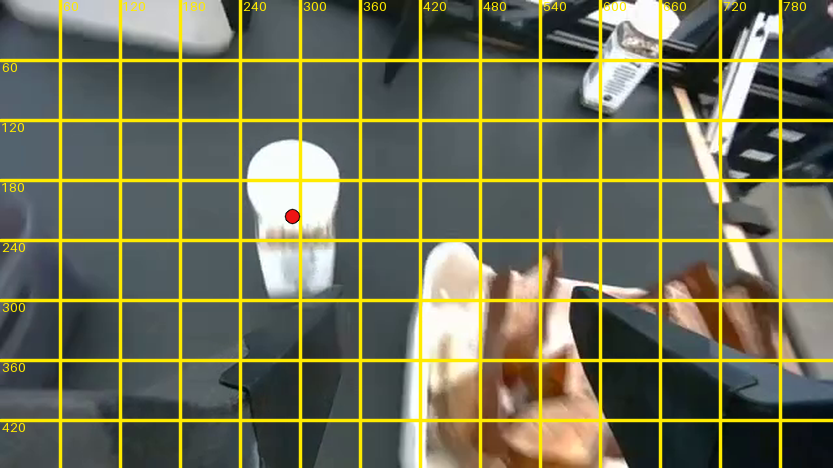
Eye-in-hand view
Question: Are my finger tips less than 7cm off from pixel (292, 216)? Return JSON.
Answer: {"value": false}

